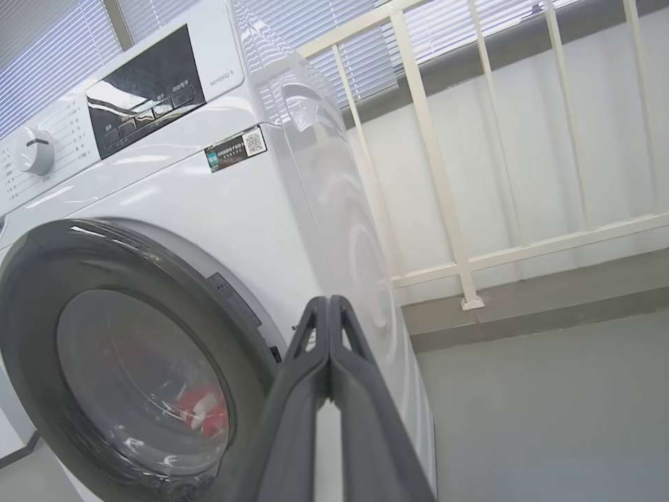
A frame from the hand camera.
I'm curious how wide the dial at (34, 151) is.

0.045 meters

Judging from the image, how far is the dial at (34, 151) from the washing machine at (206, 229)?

0.210 meters

